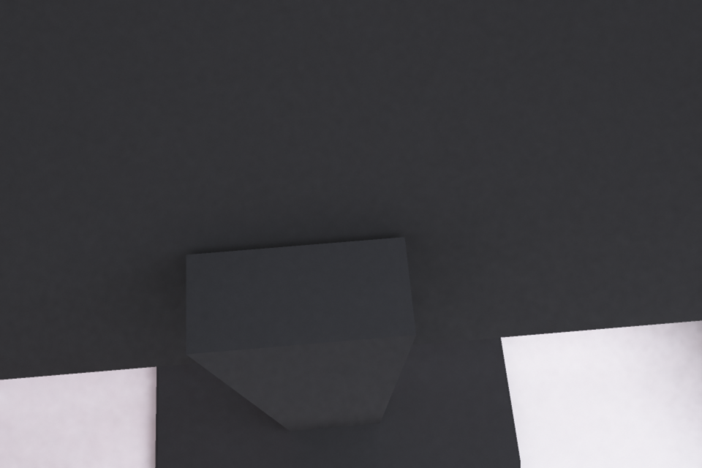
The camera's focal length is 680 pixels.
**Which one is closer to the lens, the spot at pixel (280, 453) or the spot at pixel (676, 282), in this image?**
That would be the spot at pixel (676, 282).

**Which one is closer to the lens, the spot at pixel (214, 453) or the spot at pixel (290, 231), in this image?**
That would be the spot at pixel (290, 231).

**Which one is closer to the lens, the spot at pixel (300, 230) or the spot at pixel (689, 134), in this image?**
That would be the spot at pixel (689, 134).

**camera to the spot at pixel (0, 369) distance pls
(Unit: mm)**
Somewhere near 296 mm.

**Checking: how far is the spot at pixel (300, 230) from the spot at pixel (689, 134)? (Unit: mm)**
I get 87 mm.

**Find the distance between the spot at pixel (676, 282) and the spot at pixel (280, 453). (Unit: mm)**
It's about 256 mm.

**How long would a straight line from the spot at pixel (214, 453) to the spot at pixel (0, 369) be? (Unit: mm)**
Roughly 154 mm.

